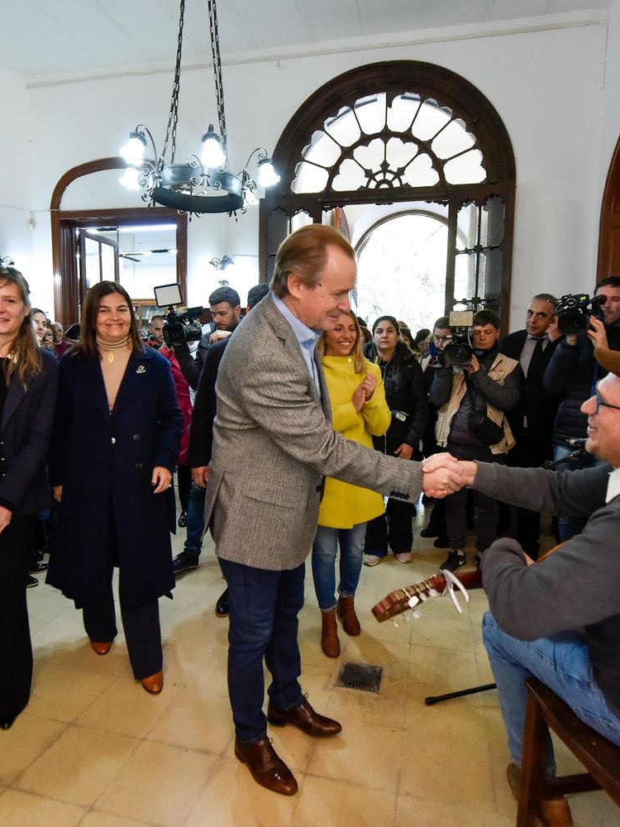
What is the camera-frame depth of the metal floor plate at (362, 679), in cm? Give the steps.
Opposite edges: (338, 673), (381, 680)
True span across the line of sight ≈ 16.3 cm
Apparent span = sqrt((381 - 338)^2 + (680 - 673)^2) = 44 px
Focal length ≈ 580 px
Depth = focal length * true span / apparent span = 580 * 16.3 / 44 = 214.9 cm
